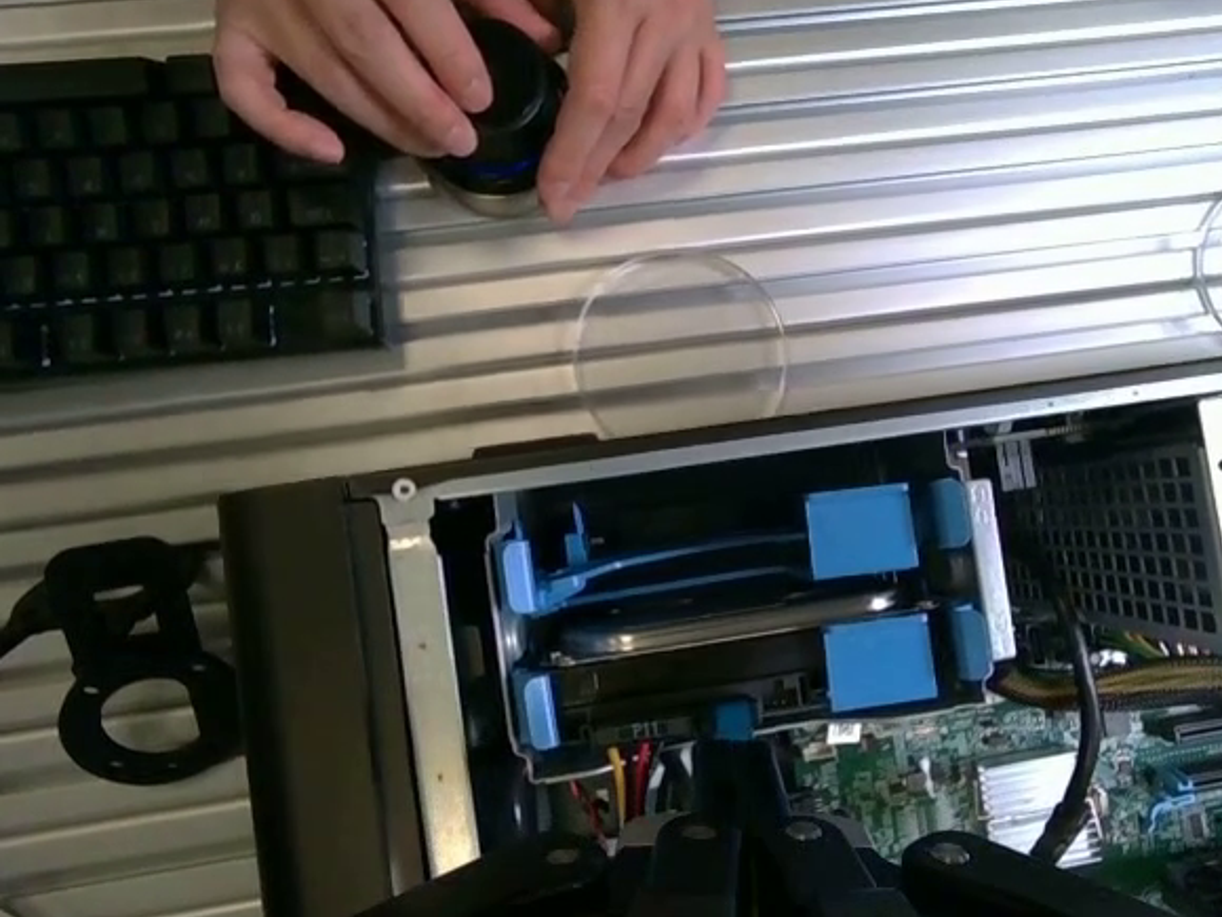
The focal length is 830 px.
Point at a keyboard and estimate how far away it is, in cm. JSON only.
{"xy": [180, 218], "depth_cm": 32.1}
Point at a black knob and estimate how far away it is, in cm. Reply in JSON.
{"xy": [506, 112], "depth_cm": 30.9}
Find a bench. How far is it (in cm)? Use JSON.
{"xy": [949, 197], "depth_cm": 38.2}
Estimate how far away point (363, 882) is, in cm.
17.2
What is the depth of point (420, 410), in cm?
35.4
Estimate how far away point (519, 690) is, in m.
0.190
